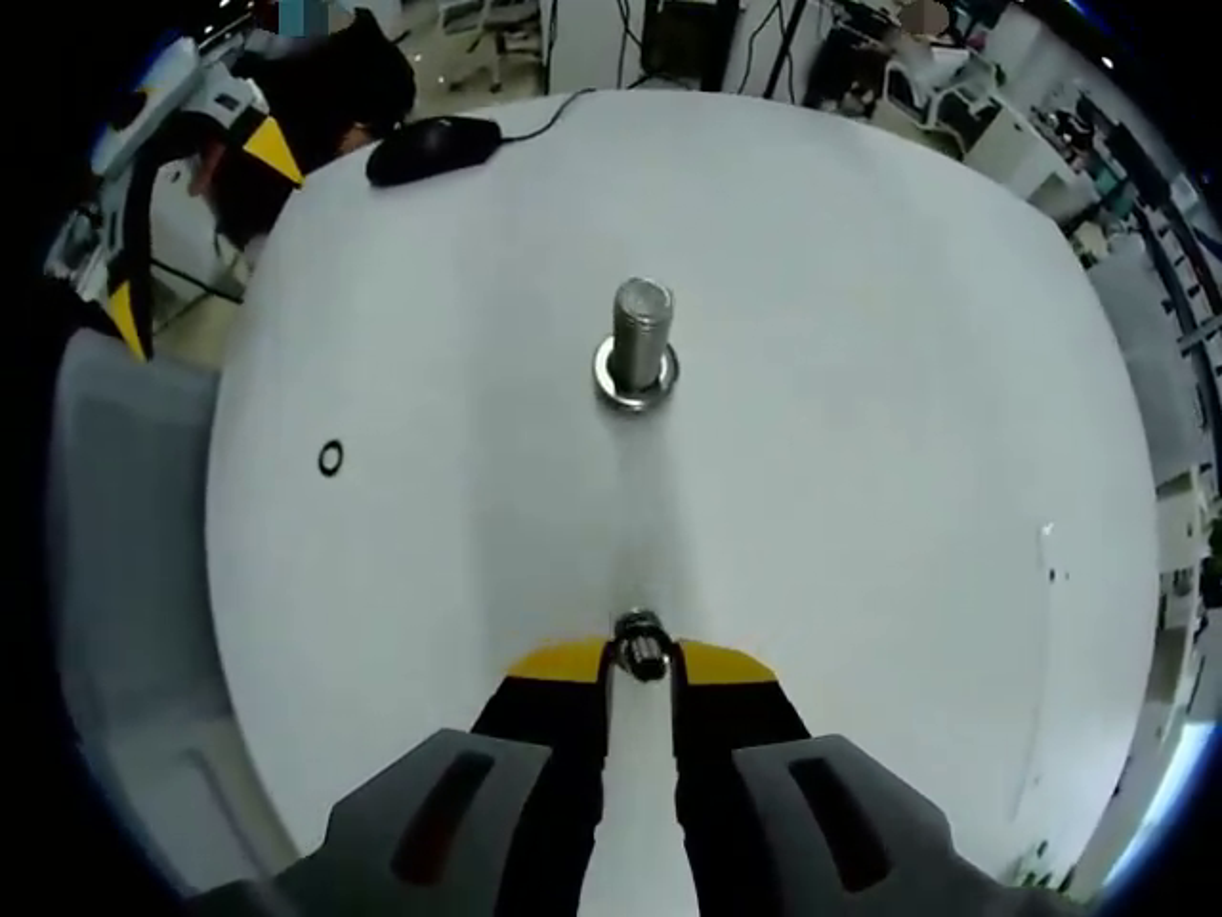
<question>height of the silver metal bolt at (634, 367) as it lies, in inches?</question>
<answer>2.6 in</answer>
